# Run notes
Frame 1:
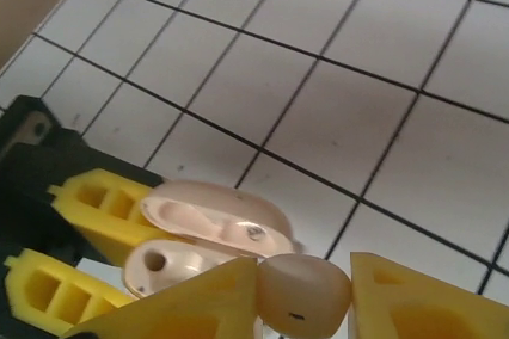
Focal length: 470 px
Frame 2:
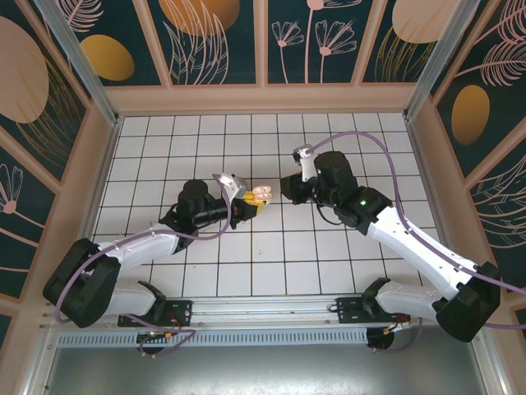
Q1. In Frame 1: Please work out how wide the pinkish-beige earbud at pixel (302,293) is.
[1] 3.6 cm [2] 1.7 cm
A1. 2

